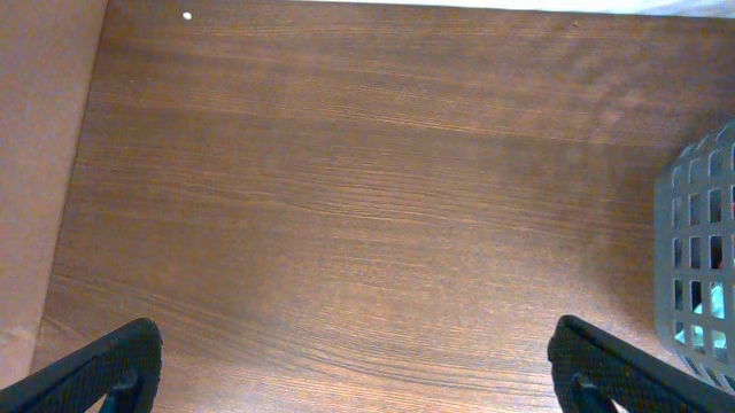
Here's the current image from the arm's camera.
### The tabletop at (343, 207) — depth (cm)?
41.3

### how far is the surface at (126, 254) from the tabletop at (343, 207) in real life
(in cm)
26.0

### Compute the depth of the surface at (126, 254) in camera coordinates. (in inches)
16.9

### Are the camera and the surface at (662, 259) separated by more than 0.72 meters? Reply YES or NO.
NO

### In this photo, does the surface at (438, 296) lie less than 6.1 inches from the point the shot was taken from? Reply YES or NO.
NO

